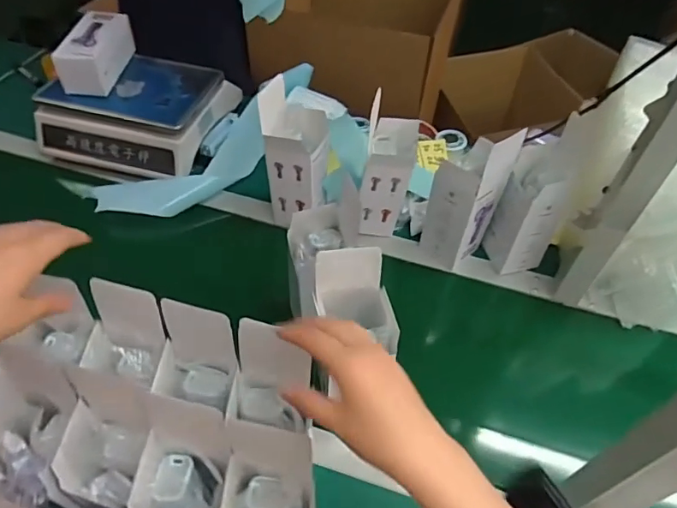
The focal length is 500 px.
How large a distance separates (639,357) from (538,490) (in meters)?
0.589

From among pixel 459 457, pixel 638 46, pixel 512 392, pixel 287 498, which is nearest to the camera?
pixel 459 457

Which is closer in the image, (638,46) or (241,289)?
(638,46)

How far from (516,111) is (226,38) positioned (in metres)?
1.072

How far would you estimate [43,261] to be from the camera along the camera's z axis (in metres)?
0.335

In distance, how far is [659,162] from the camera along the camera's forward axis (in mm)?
546

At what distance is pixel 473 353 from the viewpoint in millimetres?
989

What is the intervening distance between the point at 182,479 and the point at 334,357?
0.220 metres

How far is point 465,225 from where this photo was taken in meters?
0.735

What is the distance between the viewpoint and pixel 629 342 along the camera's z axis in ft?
2.595

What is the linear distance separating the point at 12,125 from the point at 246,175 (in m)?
0.635

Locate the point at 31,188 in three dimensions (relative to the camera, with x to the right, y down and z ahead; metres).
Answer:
(-0.571, -0.122, 0.927)

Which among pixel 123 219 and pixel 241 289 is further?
pixel 241 289

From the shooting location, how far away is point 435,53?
49.74 inches

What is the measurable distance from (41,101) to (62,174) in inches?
5.30

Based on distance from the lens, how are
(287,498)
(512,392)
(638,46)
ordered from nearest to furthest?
(287,498) → (638,46) → (512,392)

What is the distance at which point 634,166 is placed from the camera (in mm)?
573

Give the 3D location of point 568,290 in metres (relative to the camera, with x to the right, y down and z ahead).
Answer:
(0.340, 0.054, 0.736)

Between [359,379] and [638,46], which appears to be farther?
[638,46]

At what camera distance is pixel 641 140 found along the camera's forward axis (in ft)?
1.902

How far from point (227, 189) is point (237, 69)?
34.5 cm

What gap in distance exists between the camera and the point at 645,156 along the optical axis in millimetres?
554

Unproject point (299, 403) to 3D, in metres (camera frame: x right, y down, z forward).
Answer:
(-0.026, 0.100, 0.335)
